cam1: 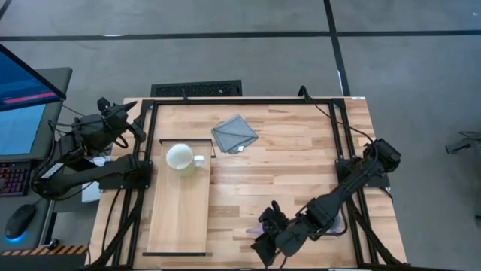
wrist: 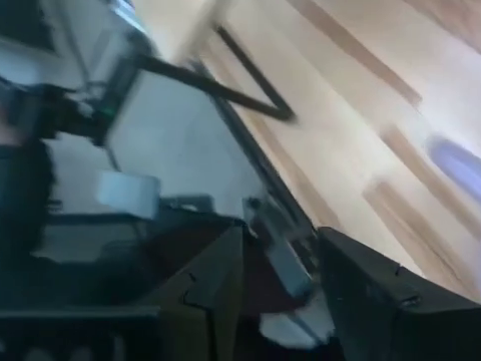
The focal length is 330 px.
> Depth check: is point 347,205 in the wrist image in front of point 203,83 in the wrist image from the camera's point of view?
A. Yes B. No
B. No
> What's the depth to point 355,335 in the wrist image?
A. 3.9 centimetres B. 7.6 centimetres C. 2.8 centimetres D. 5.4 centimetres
B. 7.6 centimetres
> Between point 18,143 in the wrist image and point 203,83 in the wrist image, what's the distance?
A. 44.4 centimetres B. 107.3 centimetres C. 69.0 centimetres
A. 44.4 centimetres
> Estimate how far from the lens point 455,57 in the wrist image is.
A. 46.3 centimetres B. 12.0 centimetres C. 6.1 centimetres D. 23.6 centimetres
D. 23.6 centimetres
